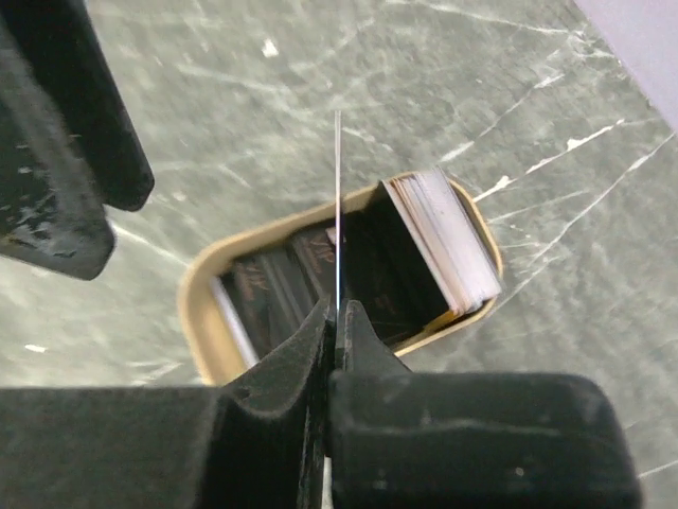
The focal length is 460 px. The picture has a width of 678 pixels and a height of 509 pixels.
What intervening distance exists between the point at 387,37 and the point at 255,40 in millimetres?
105

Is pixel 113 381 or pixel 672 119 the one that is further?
pixel 672 119

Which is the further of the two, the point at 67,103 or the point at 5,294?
the point at 5,294

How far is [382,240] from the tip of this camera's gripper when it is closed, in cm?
15.8

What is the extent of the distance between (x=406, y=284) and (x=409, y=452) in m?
0.265

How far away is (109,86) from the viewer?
0.121m

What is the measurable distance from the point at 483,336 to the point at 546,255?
81 millimetres

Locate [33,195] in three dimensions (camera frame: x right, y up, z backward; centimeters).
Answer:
(-5.8, 1.1, -8.9)

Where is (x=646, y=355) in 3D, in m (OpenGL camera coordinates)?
(0.224, -0.074, -0.322)

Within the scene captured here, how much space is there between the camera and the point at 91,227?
3.72 inches

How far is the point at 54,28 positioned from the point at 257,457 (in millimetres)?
115

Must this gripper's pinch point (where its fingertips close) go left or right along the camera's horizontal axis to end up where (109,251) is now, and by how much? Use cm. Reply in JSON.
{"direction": "left", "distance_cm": 5.0}

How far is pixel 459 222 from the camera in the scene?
0.886 ft

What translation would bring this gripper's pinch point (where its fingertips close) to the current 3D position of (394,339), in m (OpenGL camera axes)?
(0.034, -0.036, -0.139)

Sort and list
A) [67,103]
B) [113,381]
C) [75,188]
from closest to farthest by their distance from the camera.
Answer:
[75,188] → [67,103] → [113,381]

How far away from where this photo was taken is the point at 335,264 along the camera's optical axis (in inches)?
11.58

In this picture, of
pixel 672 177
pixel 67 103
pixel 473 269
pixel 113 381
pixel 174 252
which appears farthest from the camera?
pixel 672 177

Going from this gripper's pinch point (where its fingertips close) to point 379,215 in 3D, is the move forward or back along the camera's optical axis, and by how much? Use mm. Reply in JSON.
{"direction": "forward", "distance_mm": 146}

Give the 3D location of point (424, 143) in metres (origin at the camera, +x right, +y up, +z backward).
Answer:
(0.066, 0.085, -0.349)

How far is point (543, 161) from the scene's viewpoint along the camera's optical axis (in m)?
0.355

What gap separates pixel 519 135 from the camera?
0.359m

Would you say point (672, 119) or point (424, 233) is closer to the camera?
point (424, 233)

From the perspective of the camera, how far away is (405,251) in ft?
0.913

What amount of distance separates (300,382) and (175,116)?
30.2 centimetres

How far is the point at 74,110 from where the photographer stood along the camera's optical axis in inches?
4.74

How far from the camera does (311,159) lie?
0.337m

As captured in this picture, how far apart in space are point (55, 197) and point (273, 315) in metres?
0.204
